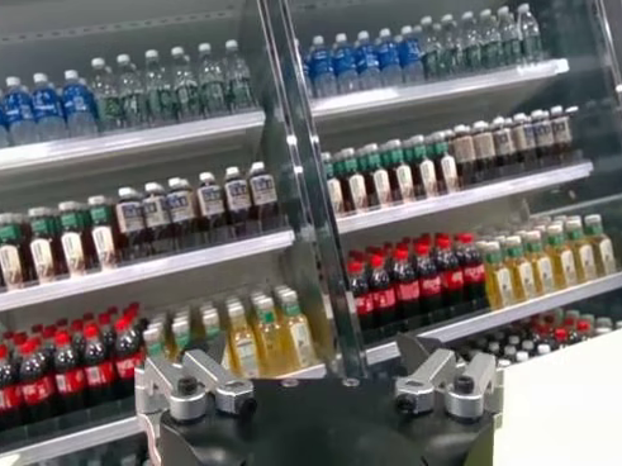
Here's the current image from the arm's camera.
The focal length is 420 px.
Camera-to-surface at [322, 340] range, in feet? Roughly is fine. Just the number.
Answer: 3
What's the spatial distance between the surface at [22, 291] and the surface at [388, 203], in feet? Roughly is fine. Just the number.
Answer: 3
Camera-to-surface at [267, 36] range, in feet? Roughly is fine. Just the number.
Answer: 3
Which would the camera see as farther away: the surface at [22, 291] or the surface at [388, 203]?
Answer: surface at [388, 203]
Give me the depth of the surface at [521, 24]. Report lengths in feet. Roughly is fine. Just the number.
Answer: 5
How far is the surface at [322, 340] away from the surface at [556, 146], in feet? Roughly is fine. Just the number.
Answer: 3
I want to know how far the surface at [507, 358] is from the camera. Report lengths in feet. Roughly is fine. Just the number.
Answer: 4
